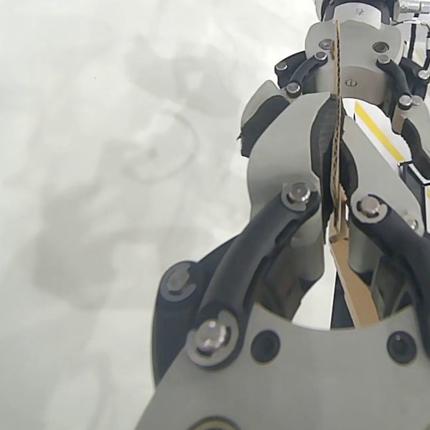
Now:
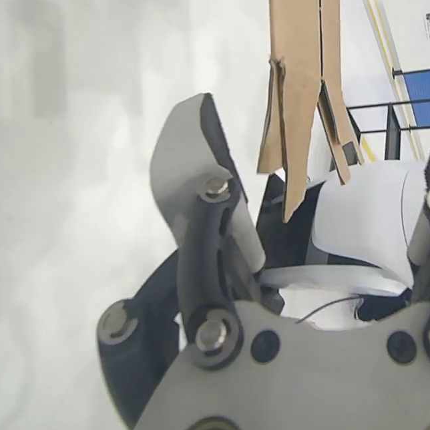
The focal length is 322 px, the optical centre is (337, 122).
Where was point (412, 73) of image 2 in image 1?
out of view
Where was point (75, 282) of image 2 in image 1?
hidden
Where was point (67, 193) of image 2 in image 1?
hidden
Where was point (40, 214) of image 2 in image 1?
hidden
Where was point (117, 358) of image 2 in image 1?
on the gripper
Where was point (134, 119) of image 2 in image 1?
hidden
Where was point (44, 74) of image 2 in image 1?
[157, 265]
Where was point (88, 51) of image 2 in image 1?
[184, 233]
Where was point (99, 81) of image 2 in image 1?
[194, 254]
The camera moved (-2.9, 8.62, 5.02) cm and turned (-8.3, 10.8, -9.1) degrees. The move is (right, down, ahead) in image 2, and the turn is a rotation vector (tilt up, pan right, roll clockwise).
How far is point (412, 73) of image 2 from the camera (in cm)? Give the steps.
In image 1: out of view, so can't triangulate
Depth by eye ≈ 391.0 cm
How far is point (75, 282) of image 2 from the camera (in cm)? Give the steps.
In image 1: hidden, so can't triangulate
Depth by eye ≈ 20.2 cm
